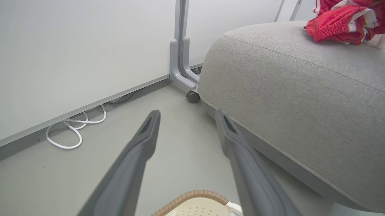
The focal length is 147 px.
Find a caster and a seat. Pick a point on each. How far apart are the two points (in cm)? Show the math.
Caster: pixel (193, 97), depth ≈ 68.2 cm
Seat: pixel (285, 90), depth ≈ 31.5 cm
Gap in the image plane ≈ 19.7 cm
Depth gap = 68.2 - 31.5 = 36.7 cm
Total distance = √(gap in the image plane² + depth gap²) = √(19.7² + 36.7²) = 41.7 cm
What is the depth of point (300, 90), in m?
0.296
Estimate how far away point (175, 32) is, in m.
0.622
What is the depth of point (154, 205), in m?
0.358
